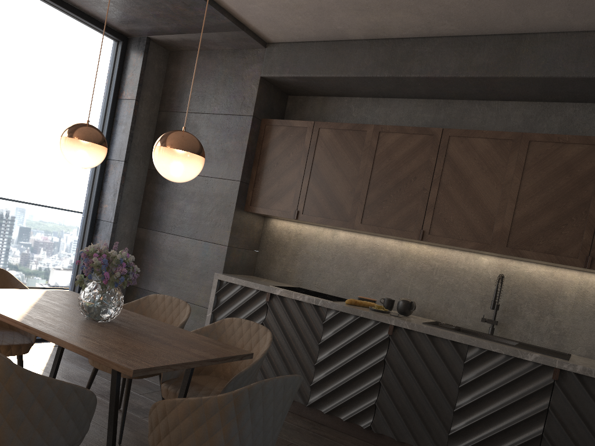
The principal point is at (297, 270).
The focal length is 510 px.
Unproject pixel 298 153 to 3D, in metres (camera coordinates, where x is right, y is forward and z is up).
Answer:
(0.01, 4.52, 1.03)

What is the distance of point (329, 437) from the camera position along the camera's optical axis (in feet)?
12.3

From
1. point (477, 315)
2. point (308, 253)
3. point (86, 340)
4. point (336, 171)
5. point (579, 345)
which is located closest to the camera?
point (86, 340)

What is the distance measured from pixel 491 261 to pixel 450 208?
22.0 inches

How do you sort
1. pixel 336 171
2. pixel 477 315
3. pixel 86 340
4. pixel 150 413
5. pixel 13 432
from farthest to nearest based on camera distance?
pixel 336 171
pixel 477 315
pixel 86 340
pixel 150 413
pixel 13 432

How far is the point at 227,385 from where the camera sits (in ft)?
8.55

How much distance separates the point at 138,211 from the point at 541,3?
3899 millimetres

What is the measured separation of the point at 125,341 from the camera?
226cm

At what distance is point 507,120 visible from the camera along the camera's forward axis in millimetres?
3982

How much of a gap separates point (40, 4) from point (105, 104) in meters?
0.97

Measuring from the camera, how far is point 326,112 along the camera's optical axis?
4793 mm

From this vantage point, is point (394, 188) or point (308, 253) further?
point (308, 253)

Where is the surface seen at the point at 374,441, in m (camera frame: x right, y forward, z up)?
(0.57, 3.79, -1.26)

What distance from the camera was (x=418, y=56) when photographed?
3.87 metres

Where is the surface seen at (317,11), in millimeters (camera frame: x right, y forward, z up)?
(148, 3790, 1908)

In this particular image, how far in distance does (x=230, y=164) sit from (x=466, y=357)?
265 centimetres

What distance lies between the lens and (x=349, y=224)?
422 cm

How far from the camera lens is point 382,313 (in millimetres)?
3880

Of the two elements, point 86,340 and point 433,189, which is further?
point 433,189

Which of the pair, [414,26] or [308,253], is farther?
[308,253]

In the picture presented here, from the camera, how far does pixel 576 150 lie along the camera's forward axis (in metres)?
3.43

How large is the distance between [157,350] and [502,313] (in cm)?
276

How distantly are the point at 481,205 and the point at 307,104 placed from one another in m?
2.05
